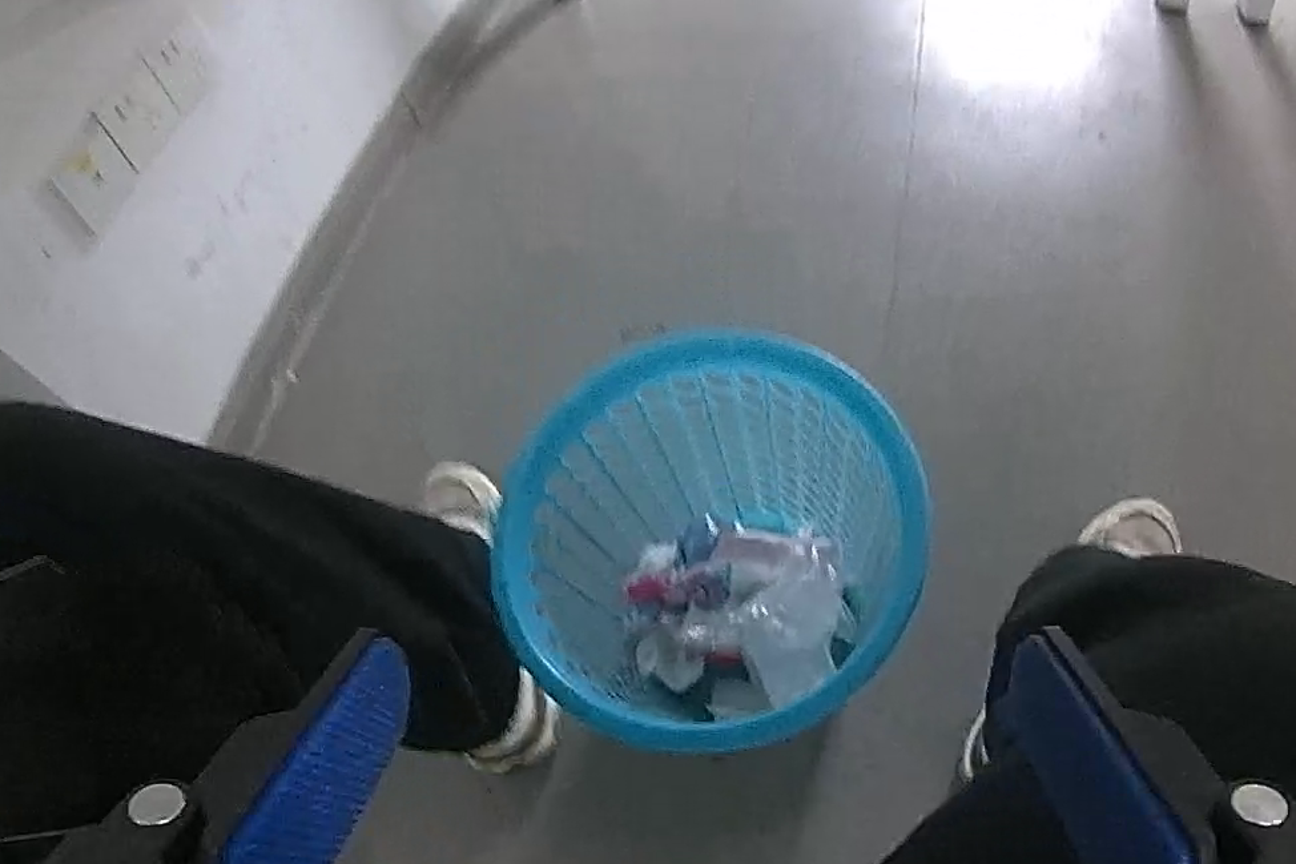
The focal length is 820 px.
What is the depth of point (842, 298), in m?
0.847
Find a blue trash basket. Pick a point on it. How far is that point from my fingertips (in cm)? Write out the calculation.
Where the fingertips would meet: pixel (715, 651), depth ≈ 12.9 cm
Blue trash basket: pixel (711, 424), depth ≈ 61.1 cm
Forward = object depth − fingertip depth = 61.1 − 12.9 = 48.2 cm
Right of the fingertips ≈ 0.1 cm
Down from the fingertips ≈ -3.8 cm
Straight-line distance = √(forward² + right² + down²) = √(48.2² + 0.1² + (-3.8)²) = 48.3 cm
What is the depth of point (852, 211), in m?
0.905
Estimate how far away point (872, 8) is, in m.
1.099
